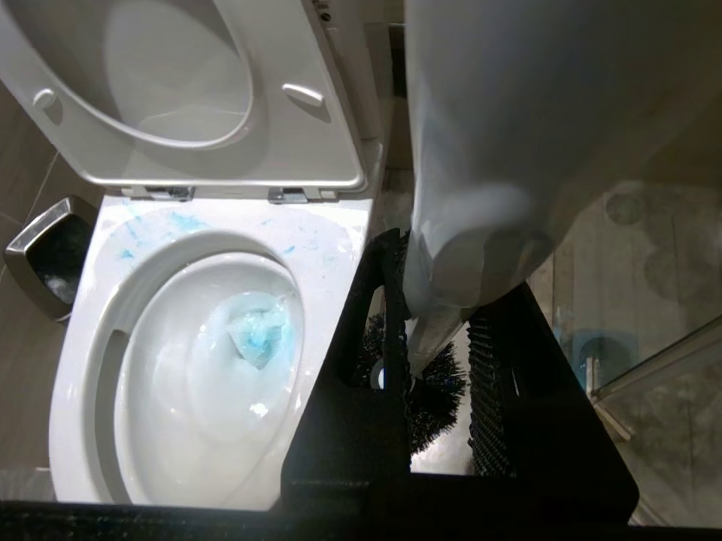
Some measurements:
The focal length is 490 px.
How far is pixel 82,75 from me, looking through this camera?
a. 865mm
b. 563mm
b.

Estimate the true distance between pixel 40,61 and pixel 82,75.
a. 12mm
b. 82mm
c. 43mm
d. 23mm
c.

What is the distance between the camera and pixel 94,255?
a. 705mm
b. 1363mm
a.

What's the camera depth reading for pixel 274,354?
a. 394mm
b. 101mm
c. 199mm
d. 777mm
d.

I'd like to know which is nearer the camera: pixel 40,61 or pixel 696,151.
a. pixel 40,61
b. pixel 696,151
a.

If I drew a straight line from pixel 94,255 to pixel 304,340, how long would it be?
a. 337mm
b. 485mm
a.

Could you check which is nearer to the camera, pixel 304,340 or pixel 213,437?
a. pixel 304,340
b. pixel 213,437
a.

